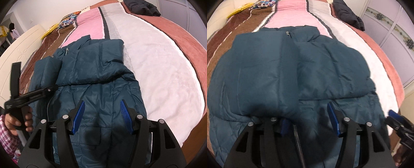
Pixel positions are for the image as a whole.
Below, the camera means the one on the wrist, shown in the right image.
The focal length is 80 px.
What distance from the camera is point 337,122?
0.230ft

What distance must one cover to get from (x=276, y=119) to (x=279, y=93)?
28 mm

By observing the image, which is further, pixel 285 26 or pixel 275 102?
pixel 285 26

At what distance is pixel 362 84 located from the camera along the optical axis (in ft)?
0.601

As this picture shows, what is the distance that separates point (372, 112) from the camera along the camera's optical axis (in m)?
0.155

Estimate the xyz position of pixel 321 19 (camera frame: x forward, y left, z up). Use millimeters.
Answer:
(487, -92, 531)

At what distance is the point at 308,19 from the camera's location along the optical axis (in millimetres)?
421

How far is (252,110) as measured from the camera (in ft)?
0.248

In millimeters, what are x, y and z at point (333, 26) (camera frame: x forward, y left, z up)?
(422, -158, 393)

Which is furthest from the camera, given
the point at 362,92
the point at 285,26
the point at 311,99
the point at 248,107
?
the point at 285,26

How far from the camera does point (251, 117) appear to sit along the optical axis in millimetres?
90

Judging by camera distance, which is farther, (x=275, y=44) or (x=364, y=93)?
(x=364, y=93)

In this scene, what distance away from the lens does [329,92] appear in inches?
6.00

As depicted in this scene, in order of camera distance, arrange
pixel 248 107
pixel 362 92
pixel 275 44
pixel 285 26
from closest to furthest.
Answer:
pixel 248 107 → pixel 275 44 → pixel 362 92 → pixel 285 26

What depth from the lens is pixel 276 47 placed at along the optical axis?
102mm

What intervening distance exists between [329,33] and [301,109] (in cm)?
36.5

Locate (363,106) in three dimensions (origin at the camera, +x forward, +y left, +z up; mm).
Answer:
(154, -125, -53)

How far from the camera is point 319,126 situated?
123 mm

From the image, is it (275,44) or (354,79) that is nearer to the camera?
(275,44)

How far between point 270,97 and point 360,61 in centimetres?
28.6

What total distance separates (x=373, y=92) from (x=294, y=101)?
9.21 inches

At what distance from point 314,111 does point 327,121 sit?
3.0cm

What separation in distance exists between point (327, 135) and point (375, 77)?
1.014 ft
